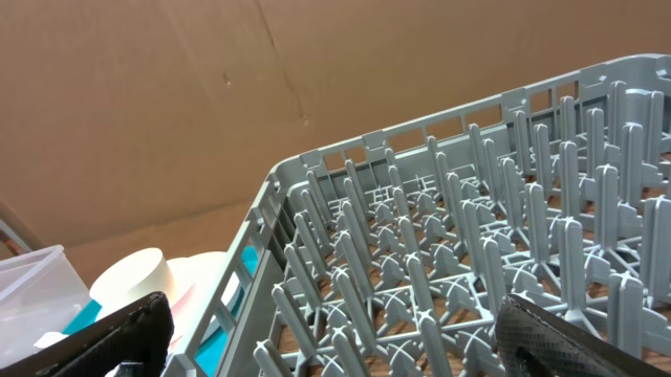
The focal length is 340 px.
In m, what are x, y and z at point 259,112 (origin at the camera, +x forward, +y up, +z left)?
(0.602, 0.132, 0.129)

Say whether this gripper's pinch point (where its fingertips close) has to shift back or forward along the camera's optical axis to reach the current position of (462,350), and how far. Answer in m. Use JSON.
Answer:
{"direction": "forward", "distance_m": 0.149}

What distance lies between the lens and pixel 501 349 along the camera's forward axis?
0.092 metres

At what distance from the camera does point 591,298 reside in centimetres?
24.9

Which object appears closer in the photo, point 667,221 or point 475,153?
point 667,221

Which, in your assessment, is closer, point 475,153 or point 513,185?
point 513,185

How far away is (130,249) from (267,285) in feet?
1.567

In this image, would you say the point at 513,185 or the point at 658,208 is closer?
the point at 658,208

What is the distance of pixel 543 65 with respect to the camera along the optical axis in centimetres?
50.5

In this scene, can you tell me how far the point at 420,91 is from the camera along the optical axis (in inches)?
21.60

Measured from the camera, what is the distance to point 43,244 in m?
0.862

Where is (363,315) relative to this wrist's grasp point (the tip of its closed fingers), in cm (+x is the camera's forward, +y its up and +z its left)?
(16.9, -6.5, -2.4)

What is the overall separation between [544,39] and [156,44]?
60.8 cm

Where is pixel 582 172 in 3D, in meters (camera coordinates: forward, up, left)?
(0.402, 0.018, -0.298)

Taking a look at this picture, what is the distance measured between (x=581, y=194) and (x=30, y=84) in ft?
2.947

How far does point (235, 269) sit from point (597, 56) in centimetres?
57.0

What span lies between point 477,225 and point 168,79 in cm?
55.9

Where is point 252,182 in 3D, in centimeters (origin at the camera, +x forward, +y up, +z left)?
(67.5, 0.9, 16.0)

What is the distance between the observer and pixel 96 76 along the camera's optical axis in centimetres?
60.9

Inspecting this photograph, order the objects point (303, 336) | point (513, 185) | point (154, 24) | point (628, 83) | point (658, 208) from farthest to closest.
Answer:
point (154, 24) > point (628, 83) > point (513, 185) > point (303, 336) > point (658, 208)

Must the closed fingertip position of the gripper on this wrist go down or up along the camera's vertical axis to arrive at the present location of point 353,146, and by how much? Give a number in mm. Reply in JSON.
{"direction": "up", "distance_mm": 92}

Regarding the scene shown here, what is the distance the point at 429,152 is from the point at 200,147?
435 millimetres

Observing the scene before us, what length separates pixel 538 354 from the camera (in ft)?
0.253

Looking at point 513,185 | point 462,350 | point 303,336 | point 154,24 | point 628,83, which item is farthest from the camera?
point 154,24

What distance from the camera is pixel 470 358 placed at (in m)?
0.231

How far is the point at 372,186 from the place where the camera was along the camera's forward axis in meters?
0.499

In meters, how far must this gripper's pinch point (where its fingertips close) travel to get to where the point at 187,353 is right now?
0.177
